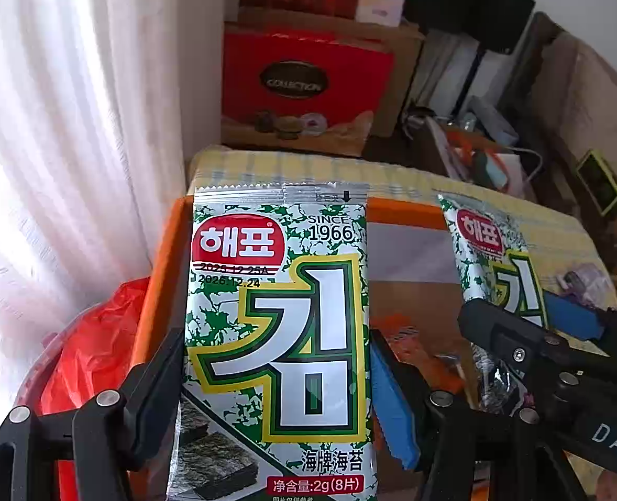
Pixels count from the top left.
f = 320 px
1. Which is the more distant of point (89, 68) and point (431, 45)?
point (431, 45)
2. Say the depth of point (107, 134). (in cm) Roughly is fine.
21cm
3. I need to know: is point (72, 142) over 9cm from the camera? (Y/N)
Y
